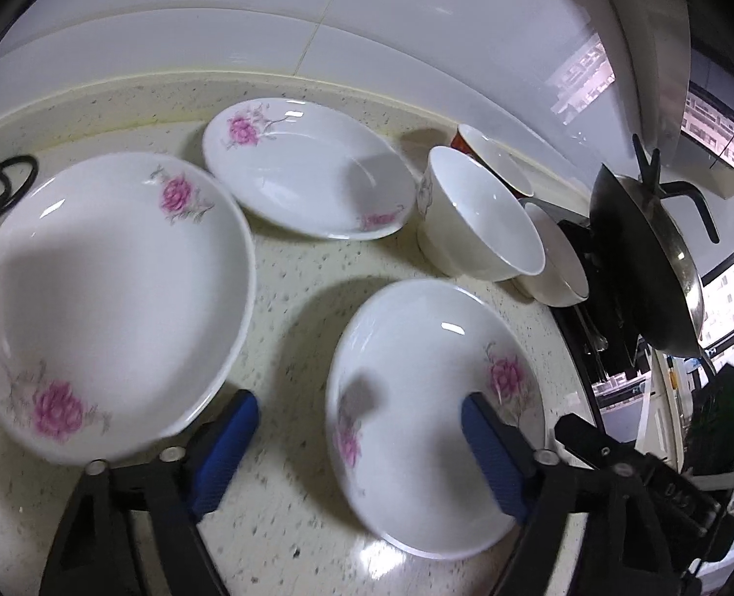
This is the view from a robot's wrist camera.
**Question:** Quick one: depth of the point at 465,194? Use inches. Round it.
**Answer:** About 9 in.

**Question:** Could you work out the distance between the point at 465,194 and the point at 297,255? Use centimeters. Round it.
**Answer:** About 15 cm.

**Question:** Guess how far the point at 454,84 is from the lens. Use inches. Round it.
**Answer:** About 11 in.

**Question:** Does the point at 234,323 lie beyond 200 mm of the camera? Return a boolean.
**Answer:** False

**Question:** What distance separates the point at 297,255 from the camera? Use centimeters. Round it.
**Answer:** About 16 cm.

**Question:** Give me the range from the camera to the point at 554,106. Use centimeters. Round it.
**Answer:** About 36 cm.

